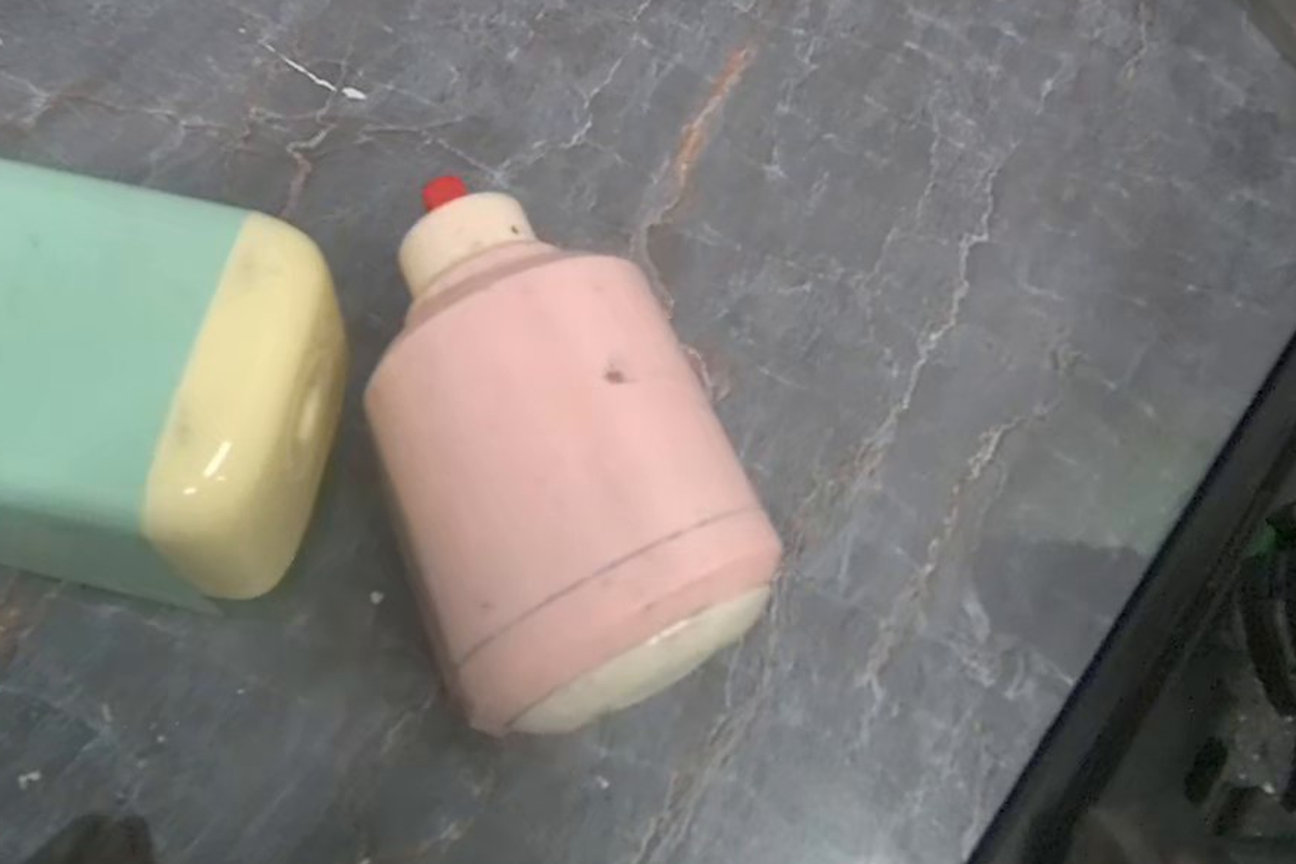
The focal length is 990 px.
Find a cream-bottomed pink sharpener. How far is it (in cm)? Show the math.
Pixel: (563, 469)
Edges: (392, 510), (695, 366)
Apparent size = √((695 − 392)² + (510 − 366)²) = 335 px
Physical size ≈ 5.4 cm
Depth = focal length × physical size ÷ apparent size = 990 × 5.4 ÷ 335 = 16.0 cm
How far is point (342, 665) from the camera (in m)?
0.213
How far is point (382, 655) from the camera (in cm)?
21.5
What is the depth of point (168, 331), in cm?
15.5
